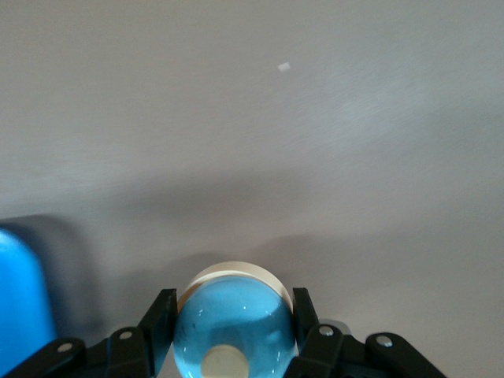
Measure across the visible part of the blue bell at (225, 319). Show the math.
True size ≈ 5.2 cm
Opposite edges: (176, 319), (293, 319)
Apparent size = 293 - 176 = 117 px
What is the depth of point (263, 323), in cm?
12.4
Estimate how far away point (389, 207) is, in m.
0.202
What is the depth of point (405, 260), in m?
0.206
